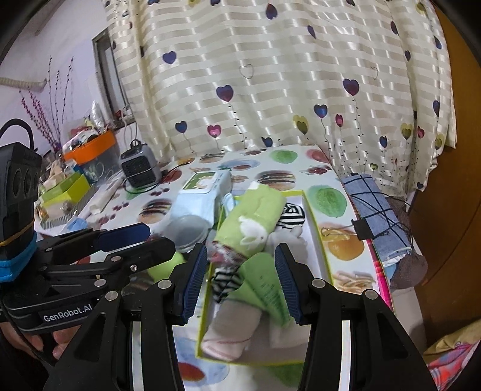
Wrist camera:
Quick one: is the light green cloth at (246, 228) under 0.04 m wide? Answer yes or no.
no
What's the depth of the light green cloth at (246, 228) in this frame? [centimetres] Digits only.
21.5
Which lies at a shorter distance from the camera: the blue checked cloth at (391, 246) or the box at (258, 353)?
box
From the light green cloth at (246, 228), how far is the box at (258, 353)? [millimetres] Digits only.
149
